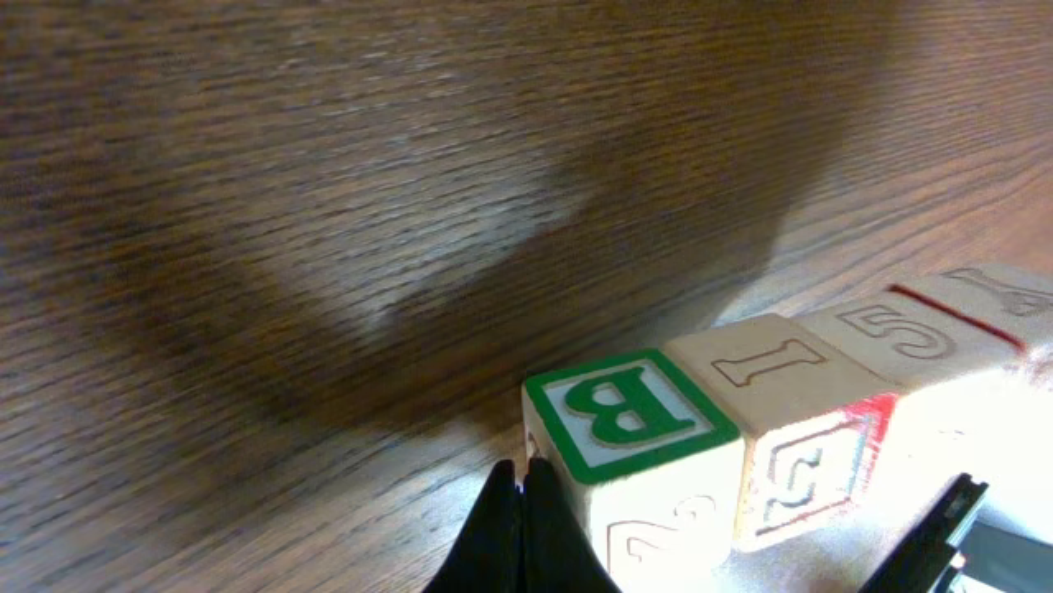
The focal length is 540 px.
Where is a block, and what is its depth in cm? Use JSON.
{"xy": [810, 404], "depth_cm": 9.0}
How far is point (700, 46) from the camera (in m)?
0.102
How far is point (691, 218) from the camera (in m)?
0.118
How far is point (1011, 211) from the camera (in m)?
0.270
